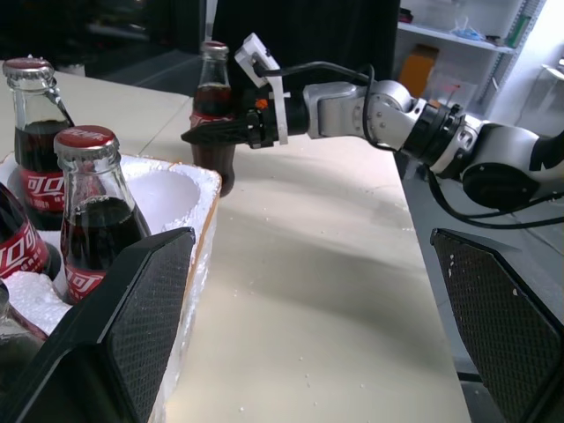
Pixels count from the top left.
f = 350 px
If you measured from the camera, would the spot at pixel (317, 166) or the spot at pixel (176, 303) be closer? Answer in a sentence.
That's the spot at pixel (176, 303).

Guess how far the spot at pixel (495, 163) is from the lens. Tell me briefly.
33.1 centimeters.

hey which is further back, the spot at pixel (276, 364) or the spot at pixel (33, 233)
Tell me briefly.
Looks like the spot at pixel (276, 364).

For this image, determine the depth of the spot at pixel (233, 22). Tell me briefly.
Roughly 80.5 centimeters.

Distance between the spot at pixel (233, 22) and the spot at pixel (276, 364) please
Tell me briefly.
Best guess: 78.3 centimeters.

Need depth of the spot at pixel (166, 98) from the camera. Answer in a sentence.
That's 67.1 centimeters.

